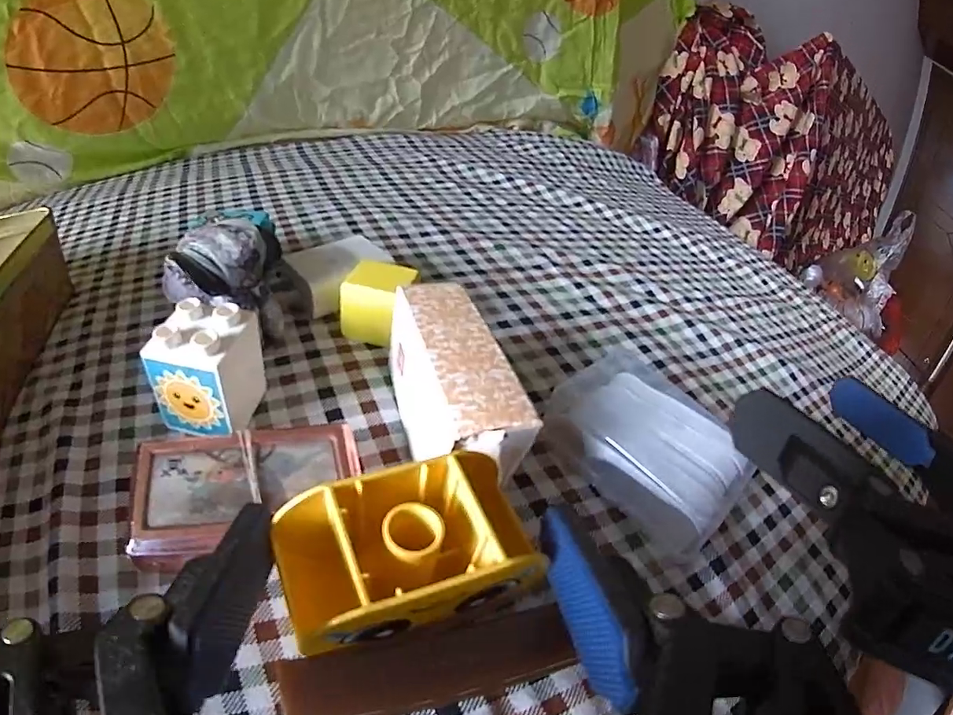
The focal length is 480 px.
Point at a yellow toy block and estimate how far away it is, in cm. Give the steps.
Location: (370, 288)
Edge pixels: (354, 340), (386, 263)
Span in pixels = sqrt((386 - 354)^2 + (340 - 263)^2) = 83 px
Physical span: about 3.6 cm
Depth = focal length * physical span / span in pixels = 480 * 3.6 / 83 = 20.8 cm
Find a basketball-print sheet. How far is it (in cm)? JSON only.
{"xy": [379, 4], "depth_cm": 35.5}
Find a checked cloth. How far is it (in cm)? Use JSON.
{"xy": [575, 256], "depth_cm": 29.7}
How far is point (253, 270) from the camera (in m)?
0.185
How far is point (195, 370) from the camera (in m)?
0.143
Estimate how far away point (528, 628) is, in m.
0.103
